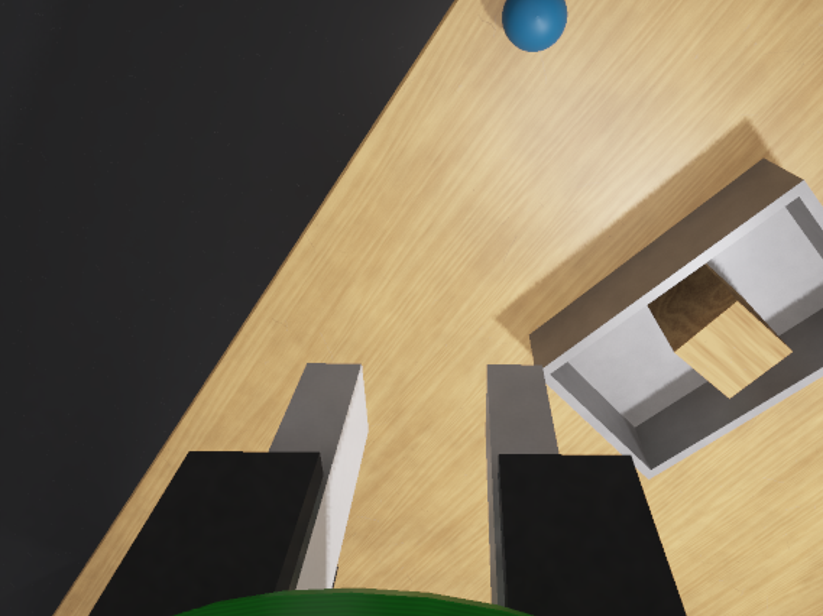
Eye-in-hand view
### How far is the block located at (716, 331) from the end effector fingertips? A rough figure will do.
approx 30 cm

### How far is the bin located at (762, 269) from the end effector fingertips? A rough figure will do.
approx 39 cm

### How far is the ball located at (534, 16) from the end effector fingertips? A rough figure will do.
approx 27 cm

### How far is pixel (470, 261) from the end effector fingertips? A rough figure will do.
approx 31 cm

